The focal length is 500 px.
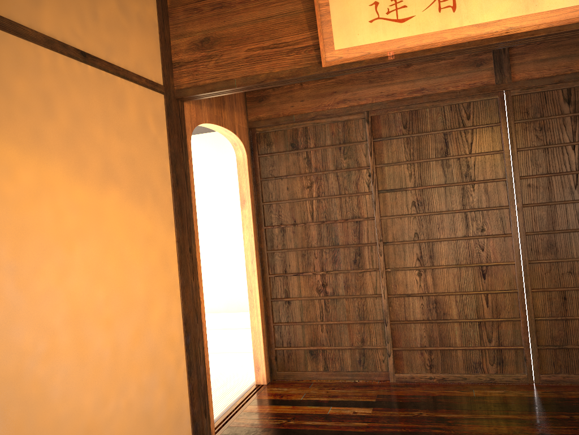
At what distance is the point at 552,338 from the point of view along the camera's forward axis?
337 cm

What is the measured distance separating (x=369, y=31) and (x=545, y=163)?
1.70 m

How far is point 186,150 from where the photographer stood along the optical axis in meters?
2.94

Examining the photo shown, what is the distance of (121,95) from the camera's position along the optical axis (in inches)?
94.0

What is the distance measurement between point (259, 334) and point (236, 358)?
97 centimetres

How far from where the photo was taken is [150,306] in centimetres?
245

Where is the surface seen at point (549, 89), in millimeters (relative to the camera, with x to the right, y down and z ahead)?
(1745, -759, 3366)

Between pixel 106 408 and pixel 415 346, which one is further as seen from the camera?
pixel 415 346

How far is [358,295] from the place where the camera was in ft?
12.4

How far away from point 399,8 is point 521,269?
78.4 inches

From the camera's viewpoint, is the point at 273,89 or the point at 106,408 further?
the point at 273,89

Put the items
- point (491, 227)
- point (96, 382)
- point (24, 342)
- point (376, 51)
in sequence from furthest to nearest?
1. point (491, 227)
2. point (376, 51)
3. point (96, 382)
4. point (24, 342)

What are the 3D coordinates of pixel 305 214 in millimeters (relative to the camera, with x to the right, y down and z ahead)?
(122, 89, 3917)

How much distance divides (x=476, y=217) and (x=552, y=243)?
505mm

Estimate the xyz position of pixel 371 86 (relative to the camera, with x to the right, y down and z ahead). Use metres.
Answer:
(0.60, -0.86, 3.71)

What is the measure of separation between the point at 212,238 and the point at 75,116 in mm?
5264

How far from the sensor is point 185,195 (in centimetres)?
288

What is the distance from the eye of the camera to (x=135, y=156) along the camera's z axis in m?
2.46

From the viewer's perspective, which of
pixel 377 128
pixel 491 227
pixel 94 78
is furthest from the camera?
pixel 377 128

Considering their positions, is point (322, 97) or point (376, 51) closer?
point (376, 51)

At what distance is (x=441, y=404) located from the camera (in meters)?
3.18

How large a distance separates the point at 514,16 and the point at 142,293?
85.9 inches

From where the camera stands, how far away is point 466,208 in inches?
139
